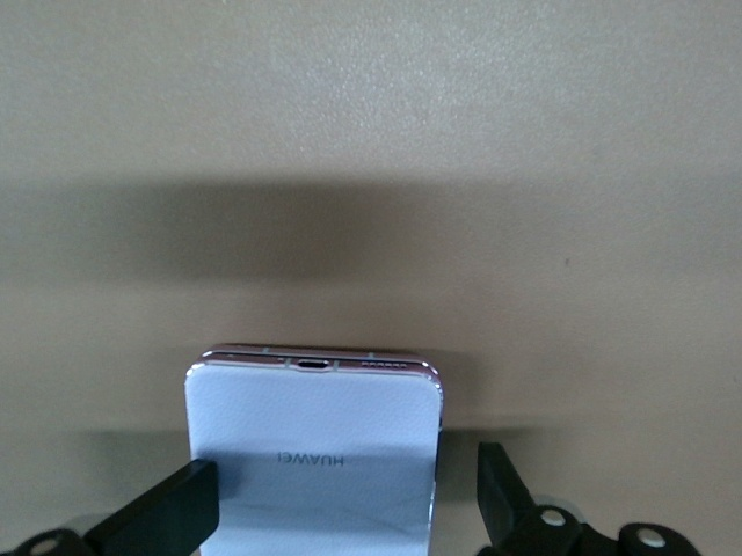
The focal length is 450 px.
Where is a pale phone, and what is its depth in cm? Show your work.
Position in the image: (320, 437)
Edge pixels: (191, 450), (436, 450)
Apparent span = 436 - 191 = 245 px
Actual span ≈ 7.2 cm
Depth = focal length * actual span / apparent span = 450 * 7.2 / 245 = 13.2 cm
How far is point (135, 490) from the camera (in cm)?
15.1
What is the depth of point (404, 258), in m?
0.130
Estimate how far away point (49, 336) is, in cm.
13.5
